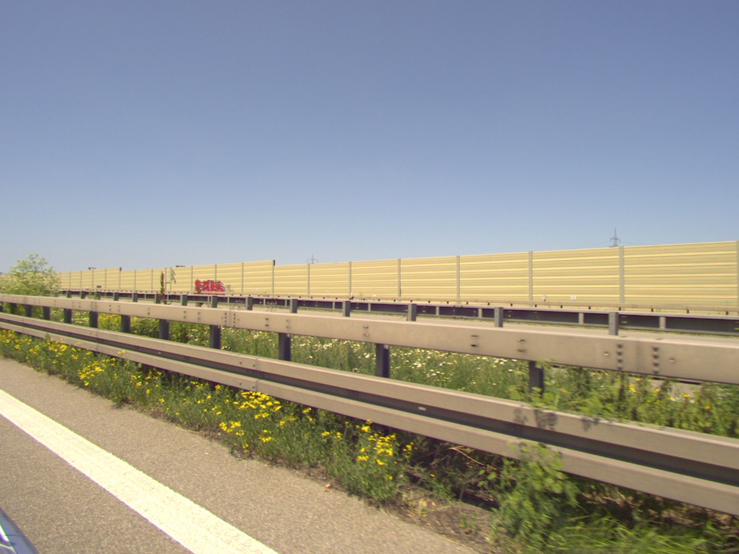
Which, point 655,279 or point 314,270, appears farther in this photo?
point 314,270

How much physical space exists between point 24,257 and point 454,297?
24.5 meters

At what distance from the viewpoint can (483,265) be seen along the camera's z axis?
30.7 meters

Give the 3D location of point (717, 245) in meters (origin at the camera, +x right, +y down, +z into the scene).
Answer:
(16.21, -1.45, 22.41)

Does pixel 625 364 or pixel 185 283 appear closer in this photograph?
pixel 625 364

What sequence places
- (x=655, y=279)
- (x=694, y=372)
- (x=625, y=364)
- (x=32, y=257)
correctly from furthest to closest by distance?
1. (x=655, y=279)
2. (x=32, y=257)
3. (x=625, y=364)
4. (x=694, y=372)

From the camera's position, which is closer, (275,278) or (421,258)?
(421,258)

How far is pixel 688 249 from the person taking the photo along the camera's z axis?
23.2 m

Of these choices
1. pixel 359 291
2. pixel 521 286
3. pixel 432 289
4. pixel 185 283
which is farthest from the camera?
pixel 185 283

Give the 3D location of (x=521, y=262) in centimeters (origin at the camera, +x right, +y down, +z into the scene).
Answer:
(907, -85, 2899)

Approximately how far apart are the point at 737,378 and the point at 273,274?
145 ft

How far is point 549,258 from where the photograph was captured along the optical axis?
1094 inches

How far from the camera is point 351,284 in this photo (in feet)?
126

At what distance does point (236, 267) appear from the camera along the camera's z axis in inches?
1945

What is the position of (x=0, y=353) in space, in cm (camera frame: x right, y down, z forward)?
(-704, 141, 954)

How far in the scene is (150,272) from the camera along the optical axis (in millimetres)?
62170

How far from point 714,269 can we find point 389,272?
19848 mm

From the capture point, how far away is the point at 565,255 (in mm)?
27175

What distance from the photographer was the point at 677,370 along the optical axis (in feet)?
8.08

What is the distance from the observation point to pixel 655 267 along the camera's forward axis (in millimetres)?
24174

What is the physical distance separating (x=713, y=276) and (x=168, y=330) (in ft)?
78.7

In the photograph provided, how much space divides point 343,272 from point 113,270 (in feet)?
151

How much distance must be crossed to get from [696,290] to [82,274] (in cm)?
8192
